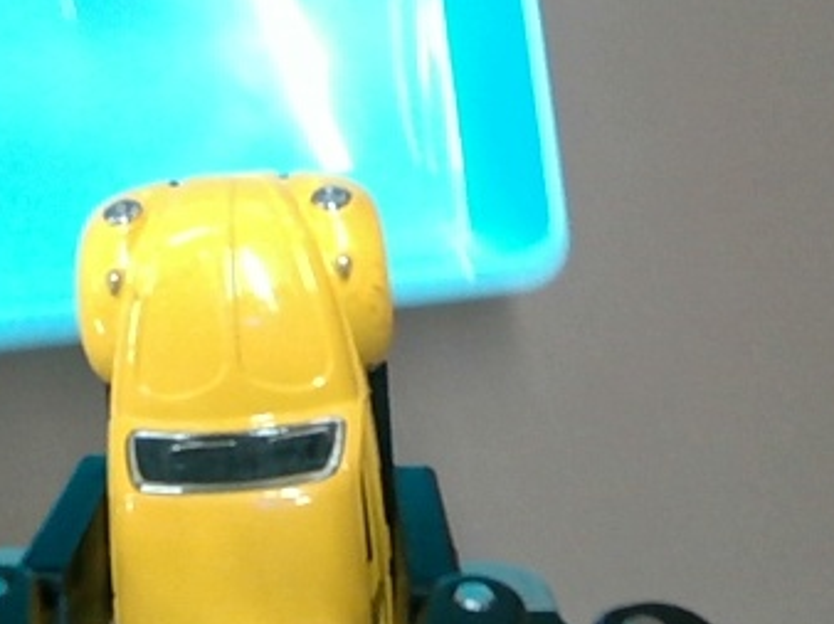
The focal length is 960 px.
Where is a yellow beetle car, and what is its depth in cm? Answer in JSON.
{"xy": [235, 294], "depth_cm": 13.2}
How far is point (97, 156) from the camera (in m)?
0.38
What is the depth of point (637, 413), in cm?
37.3
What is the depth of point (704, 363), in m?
0.38
